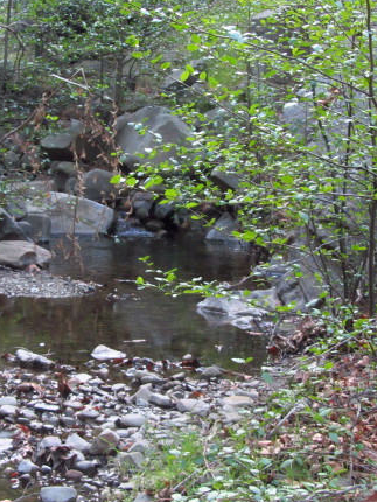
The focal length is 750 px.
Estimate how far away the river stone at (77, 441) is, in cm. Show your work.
Opposite edges: (67, 436), (88, 450)
Physical size ≈ 16.9 cm
Apparent size = √((88 - 67)² + (450 - 436)²) = 25 px
Distance from the camera = focal length · physical size / apparent size = 750 · 16.9 / 25 = 507.0 cm
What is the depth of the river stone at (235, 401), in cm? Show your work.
Opposite edges: (220, 401), (254, 401)
Physical size ≈ 25.8 cm
Apparent size = 254 - 220 = 34 px
Distance from the camera = focal length · physical size / apparent size = 750 · 25.8 / 34 = 569.1 cm
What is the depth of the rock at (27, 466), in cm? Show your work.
Opposite edges: (16, 467), (38, 467)
Physical size ≈ 13.5 cm
Apparent size = 38 - 16 = 22 px
Distance from the camera = focal length · physical size / apparent size = 750 · 13.5 / 22 = 460.2 cm
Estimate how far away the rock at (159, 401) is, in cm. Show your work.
Opposite edges: (148, 397), (174, 405)
Physical size ≈ 21.2 cm
Apparent size = √((174 - 148)² + (405 - 397)²) = 27 px
Distance from the camera = focal length · physical size / apparent size = 750 · 21.2 / 27 = 588.9 cm
